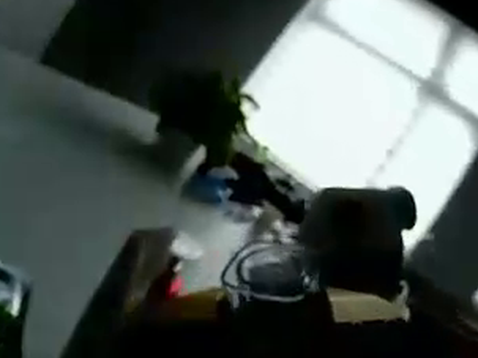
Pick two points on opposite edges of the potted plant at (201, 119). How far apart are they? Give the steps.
True size ≈ 26.9 cm
Opposite edges: (160, 119), (245, 119)
Apparent size = 245 − 160 = 85 px
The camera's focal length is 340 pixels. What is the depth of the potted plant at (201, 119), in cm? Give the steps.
Depth = focal length × true size / apparent size = 340 × 26.9 / 85 = 107.6 cm
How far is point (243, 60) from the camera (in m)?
2.49
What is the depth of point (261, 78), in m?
2.45
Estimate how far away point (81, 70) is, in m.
2.75
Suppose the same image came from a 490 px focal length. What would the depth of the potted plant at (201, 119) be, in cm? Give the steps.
Depth = focal length × true size / apparent size = 490 × 26.9 / 85 = 155.1 cm
